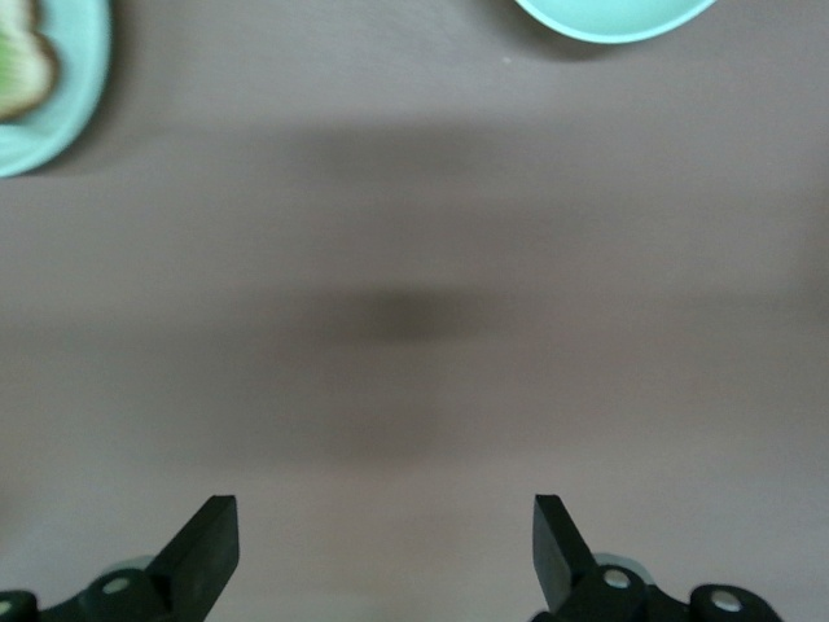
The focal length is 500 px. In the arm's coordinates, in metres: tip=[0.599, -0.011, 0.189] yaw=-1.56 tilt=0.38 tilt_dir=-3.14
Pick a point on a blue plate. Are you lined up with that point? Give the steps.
Blue plate: at (75, 25)
Going straight down, the gripper lands at: (401, 281)
Offset right in the picture ≈ -0.165 m
Offset up in the picture ≈ 0.152 m
Picture right, in the arm's axes = (cos(yaw), sin(yaw)) = (cos(-1.56), sin(-1.56)) = (0.011, -1.000)
Picture up, in the arm's axes = (-sin(yaw), cos(yaw)) = (1.000, 0.011)
Move = offset right · picture right + offset up · picture up = -0.165 · (0.011, -1.000) + 0.152 · (1.000, 0.011) = (0.150, 0.167) m
New position = tip + move = (0.599, -0.011) + (0.150, 0.167) = (0.749, 0.156) m
Distance to move = √(0.150² + 0.167²) = 0.224 m
Lined up (within 0.02 m)? 0.224 ≥ 0.02, so no
